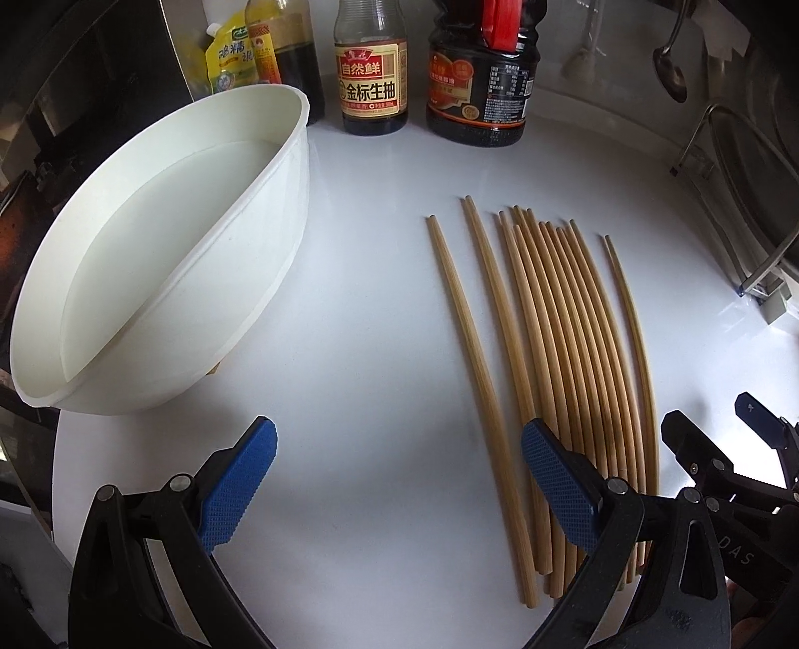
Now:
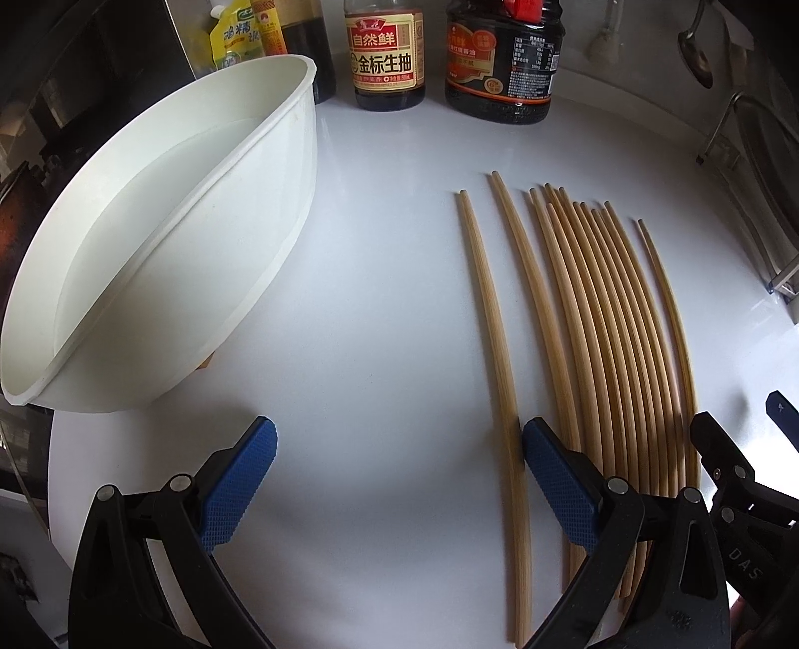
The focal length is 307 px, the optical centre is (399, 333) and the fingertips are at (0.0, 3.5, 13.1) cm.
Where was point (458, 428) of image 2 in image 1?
[439, 425]
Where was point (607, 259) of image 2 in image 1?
[568, 274]
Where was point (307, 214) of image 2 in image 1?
[302, 237]
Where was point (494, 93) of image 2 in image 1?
[470, 119]
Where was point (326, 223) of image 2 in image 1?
[317, 244]
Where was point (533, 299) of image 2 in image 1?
[497, 310]
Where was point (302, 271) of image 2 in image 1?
[298, 286]
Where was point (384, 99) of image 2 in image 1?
[369, 124]
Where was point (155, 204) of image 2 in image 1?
[160, 219]
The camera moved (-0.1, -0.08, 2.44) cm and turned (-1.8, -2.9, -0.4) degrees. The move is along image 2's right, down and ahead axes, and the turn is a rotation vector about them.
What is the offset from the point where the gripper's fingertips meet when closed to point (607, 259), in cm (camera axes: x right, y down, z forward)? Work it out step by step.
In image 1: (568, 274)
Lens distortion: too large to triangulate
Depth by eye ~ 14.3 cm
Right of the camera ~ 11.9 cm
Down from the camera ~ -4.3 cm
Offset = (right, down, depth) - fingertips = (11.9, -4.3, 14.3) - (0.0, 3.5, 13.1) = (11.9, -7.8, 1.2) cm
Between the fingers? no
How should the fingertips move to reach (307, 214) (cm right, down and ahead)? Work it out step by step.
In image 1: (302, 237)
Lens distortion: too large to triangulate
Depth by eye ~ 15.4 cm
Right of the camera ~ -5.1 cm
Down from the camera ~ -6.5 cm
Offset = (right, down, depth) - fingertips = (-5.1, -6.5, 15.4) - (0.0, 3.5, 13.1) = (-5.1, -10.0, 2.3) cm
Between the fingers? no
